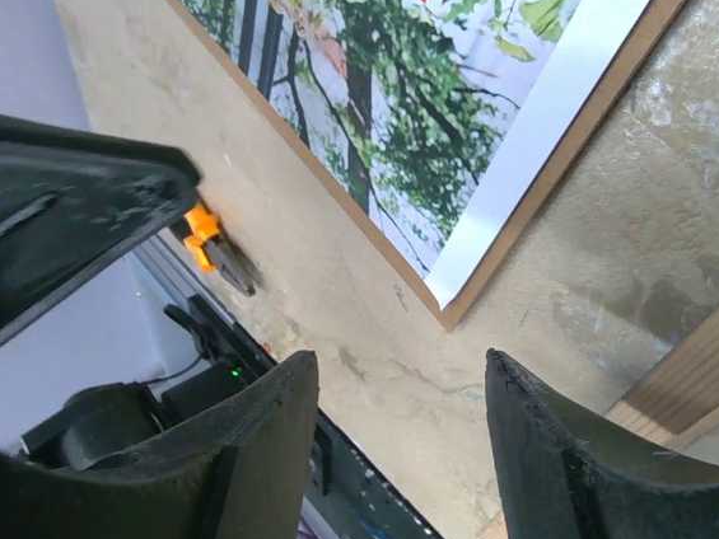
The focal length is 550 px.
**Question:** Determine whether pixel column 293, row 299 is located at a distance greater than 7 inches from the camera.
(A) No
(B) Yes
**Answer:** (B) Yes

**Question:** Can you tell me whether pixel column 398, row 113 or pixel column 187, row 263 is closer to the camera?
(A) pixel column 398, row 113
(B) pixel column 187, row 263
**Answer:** (A) pixel column 398, row 113

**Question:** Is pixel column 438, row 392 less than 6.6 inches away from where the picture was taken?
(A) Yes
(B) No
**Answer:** (B) No

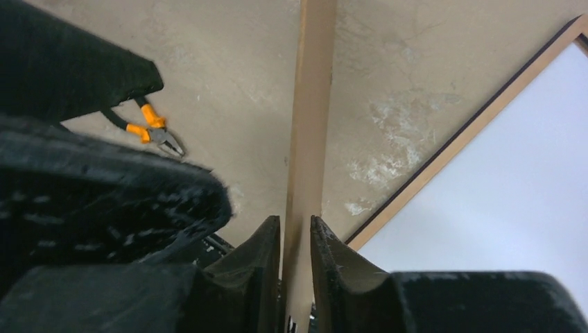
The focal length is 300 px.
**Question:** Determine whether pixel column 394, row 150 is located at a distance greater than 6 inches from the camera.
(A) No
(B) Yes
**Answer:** (B) Yes

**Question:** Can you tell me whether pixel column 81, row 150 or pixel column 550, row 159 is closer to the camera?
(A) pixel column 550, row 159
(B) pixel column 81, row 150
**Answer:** (B) pixel column 81, row 150

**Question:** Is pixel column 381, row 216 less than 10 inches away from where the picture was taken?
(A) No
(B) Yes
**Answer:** (A) No

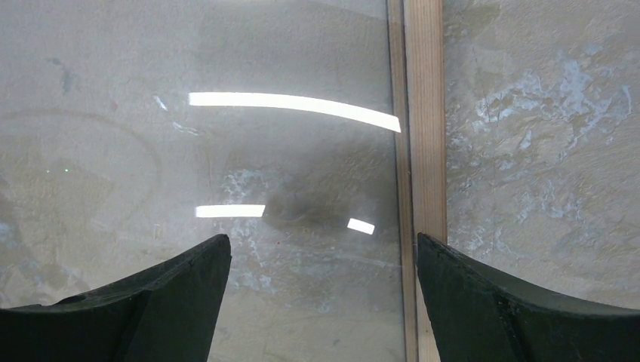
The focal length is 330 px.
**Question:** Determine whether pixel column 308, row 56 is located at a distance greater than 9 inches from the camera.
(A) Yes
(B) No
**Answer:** (B) No

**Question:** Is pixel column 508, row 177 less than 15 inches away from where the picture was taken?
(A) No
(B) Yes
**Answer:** (B) Yes

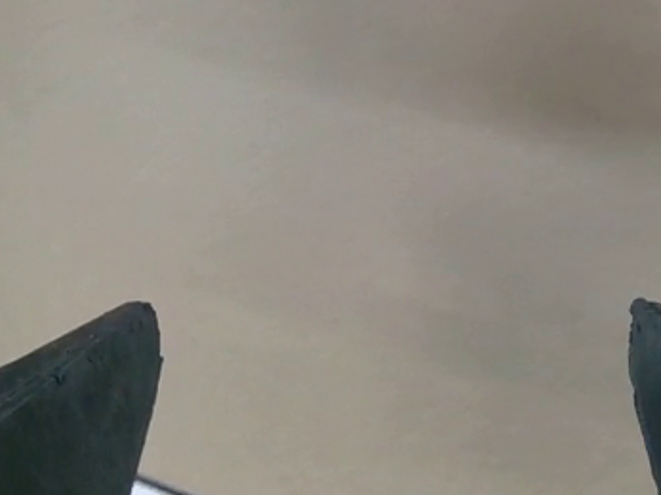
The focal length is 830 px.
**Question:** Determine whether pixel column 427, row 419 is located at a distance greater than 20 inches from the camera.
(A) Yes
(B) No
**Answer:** (B) No

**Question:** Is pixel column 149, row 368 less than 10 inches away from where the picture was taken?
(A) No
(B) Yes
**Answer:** (B) Yes

